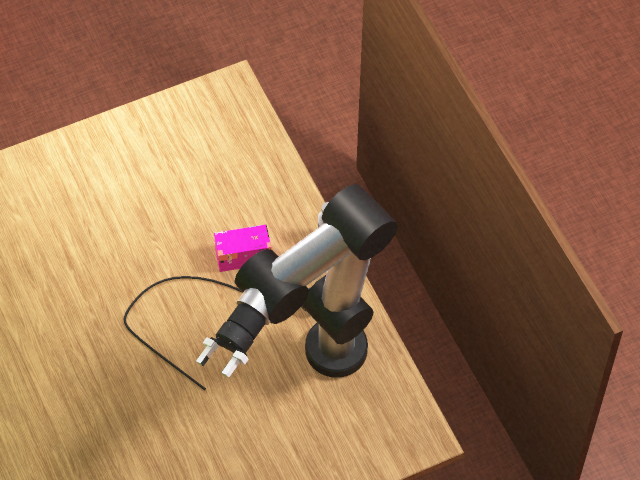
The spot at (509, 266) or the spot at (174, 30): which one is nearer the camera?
the spot at (509, 266)
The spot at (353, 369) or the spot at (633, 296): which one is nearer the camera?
the spot at (353, 369)
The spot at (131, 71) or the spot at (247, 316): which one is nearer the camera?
the spot at (247, 316)
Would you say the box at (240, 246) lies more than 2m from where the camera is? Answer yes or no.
yes
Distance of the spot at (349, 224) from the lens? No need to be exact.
about 3.9m
